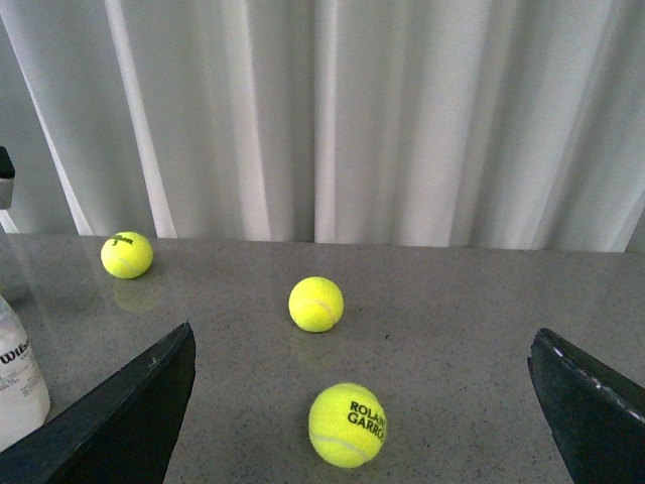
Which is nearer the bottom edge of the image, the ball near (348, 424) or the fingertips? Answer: The ball near (348, 424) is nearer the bottom of the image than the fingertips.
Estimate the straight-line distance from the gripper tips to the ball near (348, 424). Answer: Around 260mm to the ball near (348, 424).
